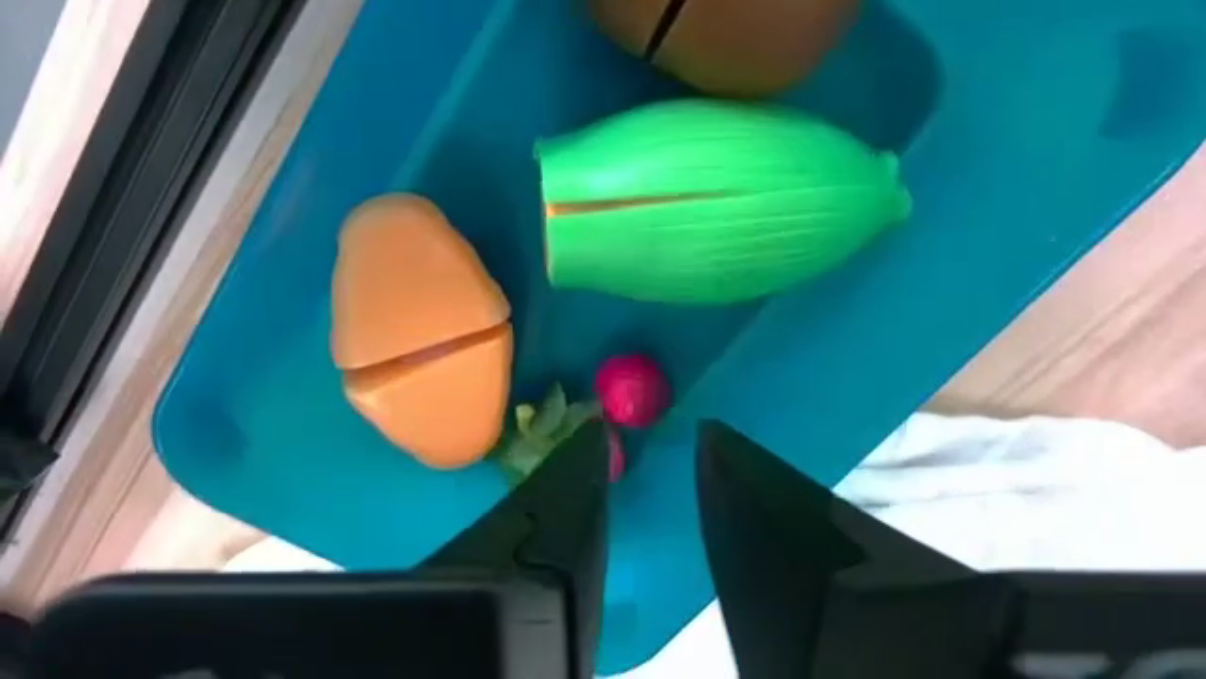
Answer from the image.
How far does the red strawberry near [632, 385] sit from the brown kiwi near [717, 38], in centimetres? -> Approx. 10 centimeters
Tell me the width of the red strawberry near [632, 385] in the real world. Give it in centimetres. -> Approx. 2 centimeters
